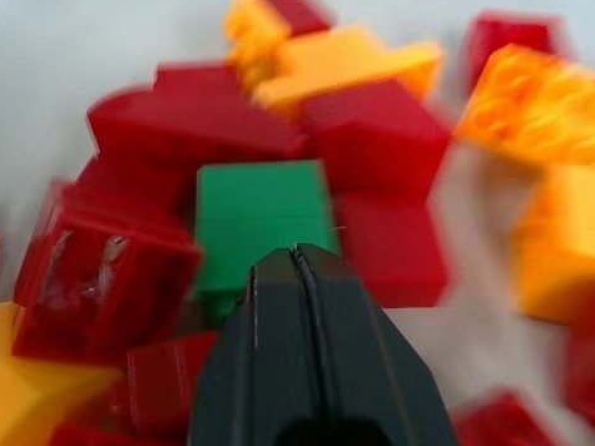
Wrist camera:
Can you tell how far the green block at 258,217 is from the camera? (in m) ~0.115 m
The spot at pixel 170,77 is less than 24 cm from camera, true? yes
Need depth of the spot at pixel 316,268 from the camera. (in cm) ~7.7 cm
